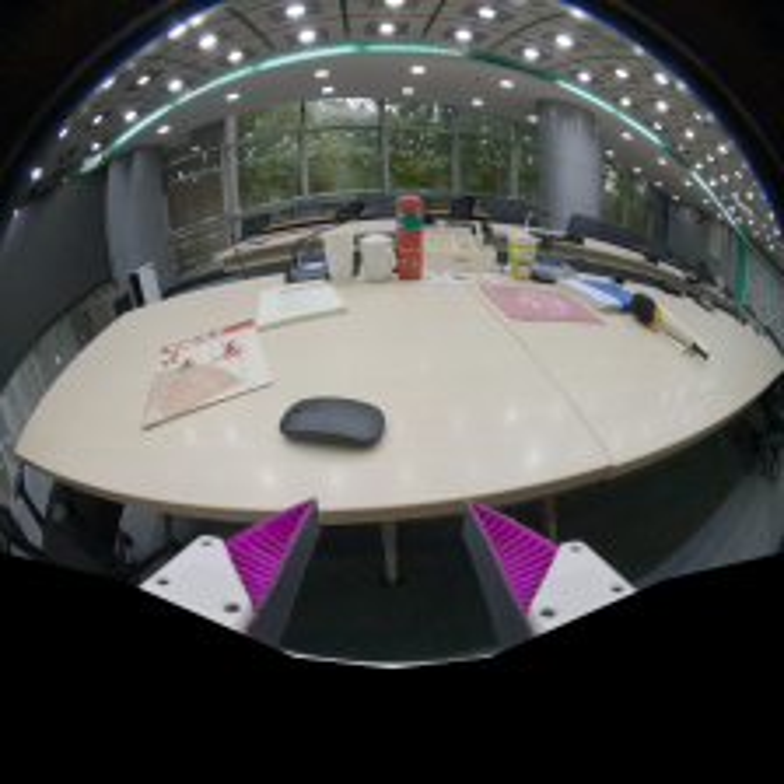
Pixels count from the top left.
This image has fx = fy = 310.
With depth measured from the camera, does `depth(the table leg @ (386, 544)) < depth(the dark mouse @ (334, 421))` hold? no
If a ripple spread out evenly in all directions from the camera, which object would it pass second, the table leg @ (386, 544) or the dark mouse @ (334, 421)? the table leg
